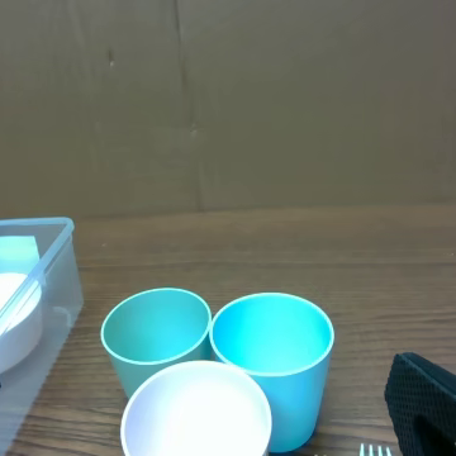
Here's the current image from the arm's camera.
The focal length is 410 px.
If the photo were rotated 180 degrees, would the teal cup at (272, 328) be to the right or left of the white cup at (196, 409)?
left

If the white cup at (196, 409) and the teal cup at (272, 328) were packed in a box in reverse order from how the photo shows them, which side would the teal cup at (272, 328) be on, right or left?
left

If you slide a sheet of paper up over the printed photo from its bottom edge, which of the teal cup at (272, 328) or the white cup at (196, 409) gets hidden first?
the white cup

